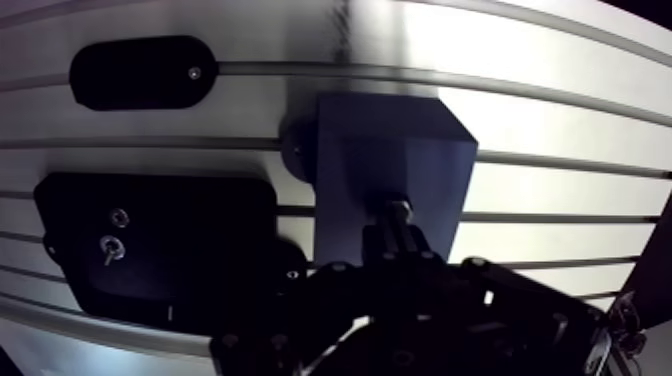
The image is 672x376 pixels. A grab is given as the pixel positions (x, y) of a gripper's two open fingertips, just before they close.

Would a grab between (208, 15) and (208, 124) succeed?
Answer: No

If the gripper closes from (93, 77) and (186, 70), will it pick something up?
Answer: No

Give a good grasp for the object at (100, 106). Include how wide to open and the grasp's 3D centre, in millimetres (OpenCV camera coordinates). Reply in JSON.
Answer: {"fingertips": [[136, 23], [146, 122]], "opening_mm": 66, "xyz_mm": [-114, -74, 215]}

